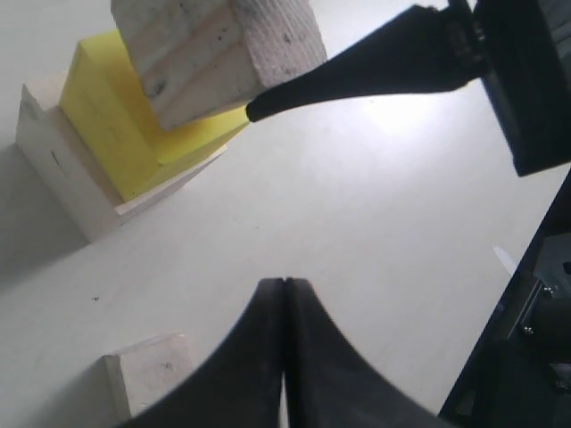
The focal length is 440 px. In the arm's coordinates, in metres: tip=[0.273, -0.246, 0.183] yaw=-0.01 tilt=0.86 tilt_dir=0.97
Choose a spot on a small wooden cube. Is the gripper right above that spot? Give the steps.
Small wooden cube: pixel (145, 370)
Spot straight below the gripper: (113, 327)
Error right in the image ≈ 0.012 m
Error up in the image ≈ -0.024 m
Image right, in the arm's axes = (cos(yaw), sin(yaw)) = (cos(-0.01), sin(-0.01)) = (1.000, -0.010)
Image up, in the arm's axes = (-sin(yaw), cos(yaw)) = (0.010, 1.000)
Move = error right * image right + error up * image up = 0.012 * (1.000, -0.010) + (-0.024) * (0.010, 1.000) = (0.012, -0.024) m
New position = tip + move = (0.273, -0.246) + (0.012, -0.024) = (0.285, -0.270) m
Distance to move = sqrt(0.012^2 + (-0.024)^2) = 0.027 m
Lined up (within 0.02 m)? 0.027 >= 0.02, so no
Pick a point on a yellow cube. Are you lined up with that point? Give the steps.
Yellow cube: pixel (103, 102)
Spot straight below the gripper: (113, 327)
Error right in the image ≈ -0.043 m
Error up in the image ≈ 0.089 m
Image right, in the arm's axes = (cos(yaw), sin(yaw)) = (cos(-0.01), sin(-0.01)) = (1.000, -0.010)
Image up, in the arm's axes = (-sin(yaw), cos(yaw)) = (0.010, 1.000)
Move = error right * image right + error up * image up = -0.043 * (1.000, -0.010) + 0.089 * (0.010, 1.000) = (-0.042, 0.089) m
New position = tip + move = (0.273, -0.246) + (-0.042, 0.089) = (0.231, -0.157) m
Distance to move = sqrt((-0.042)^2 + 0.089^2) = 0.098 m
Lined up (within 0.02 m)? 0.098 >= 0.02, so no
